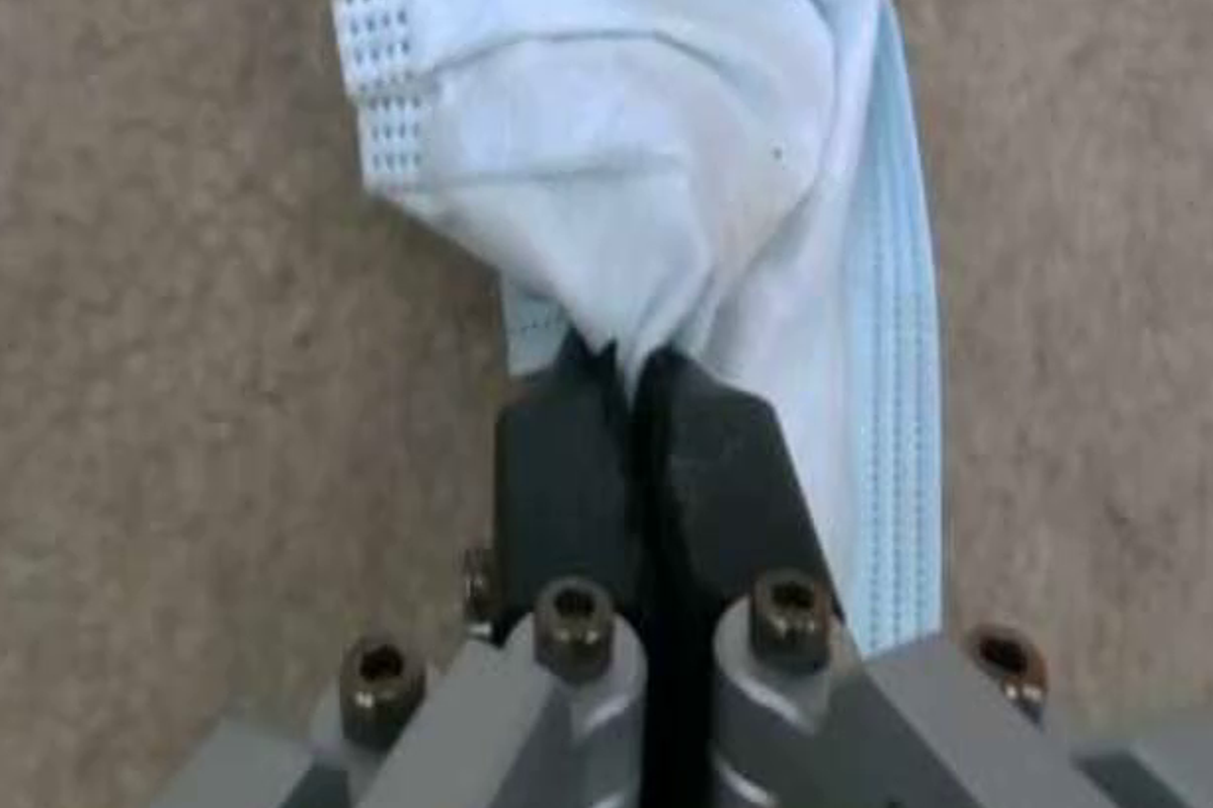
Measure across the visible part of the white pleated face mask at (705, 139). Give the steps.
Real size ≈ 7.8 cm
Edges: (388, 197), (909, 103)
Apparent size = √((909 - 388)² + (197 - 103)²) = 529 px
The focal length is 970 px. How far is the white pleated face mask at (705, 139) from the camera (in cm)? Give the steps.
Depth = focal length · real size / apparent size = 970 · 7.8 / 529 = 14.3 cm
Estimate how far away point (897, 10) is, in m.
0.15
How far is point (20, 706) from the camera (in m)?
0.11
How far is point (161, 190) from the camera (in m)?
0.12
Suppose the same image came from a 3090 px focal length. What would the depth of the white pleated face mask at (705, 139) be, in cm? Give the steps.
Depth = focal length · real size / apparent size = 3090 · 7.8 / 529 = 45.6 cm
